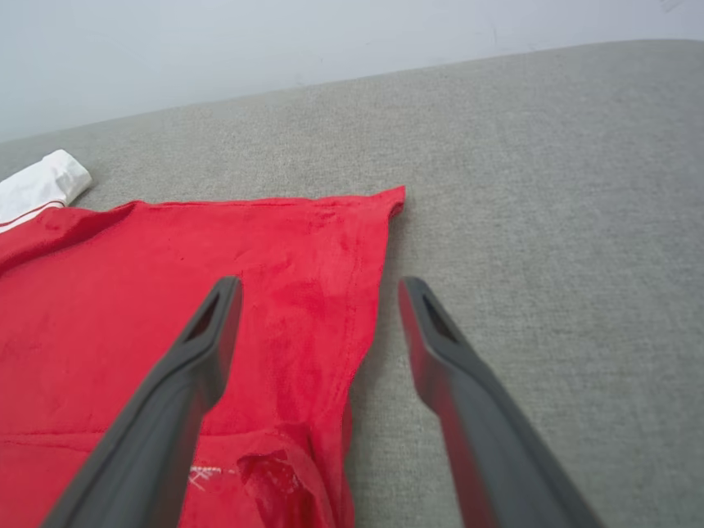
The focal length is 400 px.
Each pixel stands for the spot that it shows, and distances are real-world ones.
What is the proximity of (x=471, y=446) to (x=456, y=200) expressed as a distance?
0.672ft

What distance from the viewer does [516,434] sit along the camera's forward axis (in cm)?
6.7

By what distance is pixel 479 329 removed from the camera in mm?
198

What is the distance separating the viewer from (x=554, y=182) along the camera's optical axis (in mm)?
255

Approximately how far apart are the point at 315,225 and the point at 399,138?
0.361 ft

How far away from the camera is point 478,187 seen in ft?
0.86

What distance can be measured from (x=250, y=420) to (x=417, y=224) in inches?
5.66

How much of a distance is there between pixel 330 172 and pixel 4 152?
46.1 centimetres

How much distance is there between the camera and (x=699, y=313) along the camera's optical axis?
0.628ft

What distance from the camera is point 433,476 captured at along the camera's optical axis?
16.4cm

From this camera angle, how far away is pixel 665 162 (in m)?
0.26

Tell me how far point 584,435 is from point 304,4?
1.848 feet

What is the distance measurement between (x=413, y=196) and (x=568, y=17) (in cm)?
44.8

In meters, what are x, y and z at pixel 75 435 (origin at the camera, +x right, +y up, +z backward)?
(-0.136, -0.085, -0.183)

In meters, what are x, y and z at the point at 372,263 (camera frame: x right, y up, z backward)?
(0.011, 0.001, -0.216)

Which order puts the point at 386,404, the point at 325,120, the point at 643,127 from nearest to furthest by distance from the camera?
the point at 386,404 → the point at 643,127 → the point at 325,120

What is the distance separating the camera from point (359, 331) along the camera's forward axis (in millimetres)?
196

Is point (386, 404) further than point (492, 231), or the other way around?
point (492, 231)

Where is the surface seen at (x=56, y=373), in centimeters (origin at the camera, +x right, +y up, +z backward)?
(-16.6, -6.2, -20.8)

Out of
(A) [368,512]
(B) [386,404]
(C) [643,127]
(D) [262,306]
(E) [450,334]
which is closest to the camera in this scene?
(E) [450,334]

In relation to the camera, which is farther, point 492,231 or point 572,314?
point 492,231

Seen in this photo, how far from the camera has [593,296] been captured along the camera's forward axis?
203 mm
